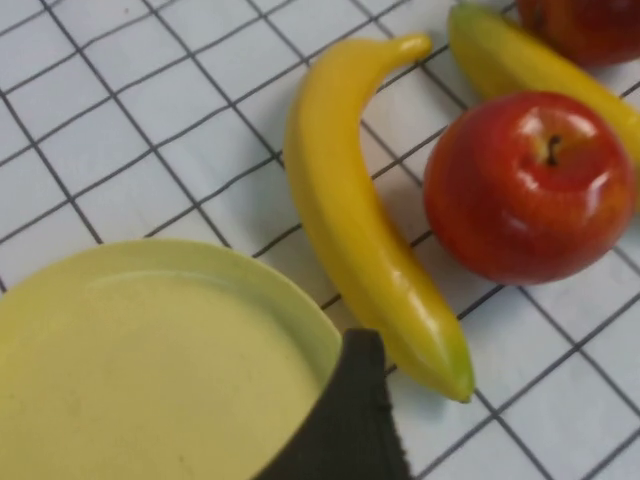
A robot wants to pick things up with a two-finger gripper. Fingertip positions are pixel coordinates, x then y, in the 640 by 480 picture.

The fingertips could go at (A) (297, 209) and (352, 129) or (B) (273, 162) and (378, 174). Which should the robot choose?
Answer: B

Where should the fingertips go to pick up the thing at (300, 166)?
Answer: [[265, 203], [400, 199]]

